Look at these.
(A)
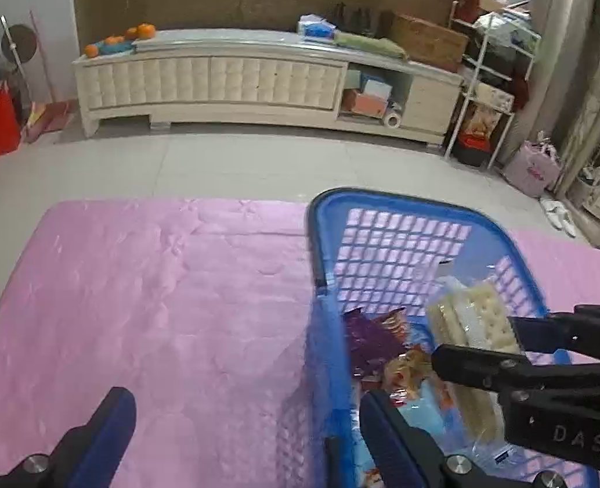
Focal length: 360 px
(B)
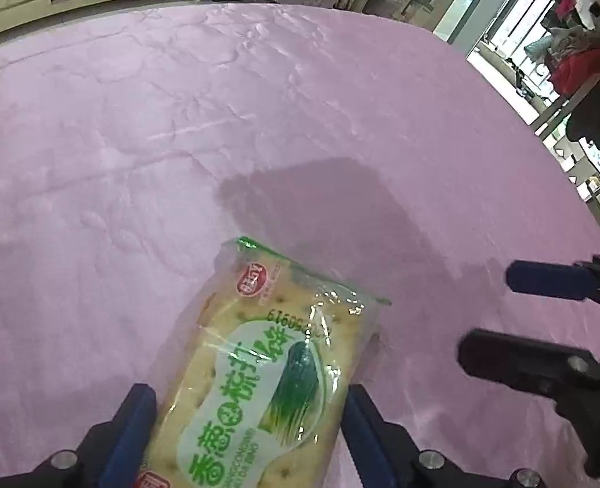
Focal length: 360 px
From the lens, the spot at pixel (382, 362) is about 16.9cm away.
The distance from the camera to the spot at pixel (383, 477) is 7.3cm.
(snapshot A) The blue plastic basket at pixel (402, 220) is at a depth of 27.7cm.
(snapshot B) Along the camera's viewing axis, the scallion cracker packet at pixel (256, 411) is 10.7cm out.
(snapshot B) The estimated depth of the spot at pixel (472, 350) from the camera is 13.8cm.
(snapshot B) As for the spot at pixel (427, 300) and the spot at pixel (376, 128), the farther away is the spot at pixel (376, 128).
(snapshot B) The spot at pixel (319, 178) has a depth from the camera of 21.7cm.
